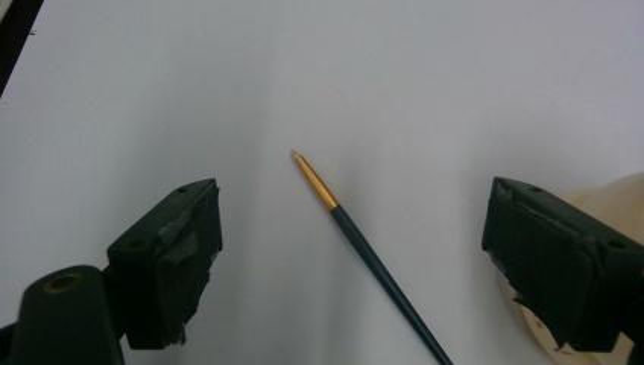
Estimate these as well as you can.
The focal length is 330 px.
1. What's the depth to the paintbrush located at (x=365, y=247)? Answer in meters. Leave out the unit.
0.175
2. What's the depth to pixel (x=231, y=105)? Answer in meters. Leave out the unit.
0.195
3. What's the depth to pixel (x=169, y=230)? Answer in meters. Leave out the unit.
0.071
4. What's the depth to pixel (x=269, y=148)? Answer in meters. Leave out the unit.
0.190
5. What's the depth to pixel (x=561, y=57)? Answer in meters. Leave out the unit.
0.226
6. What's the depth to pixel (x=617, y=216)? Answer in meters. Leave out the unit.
0.131
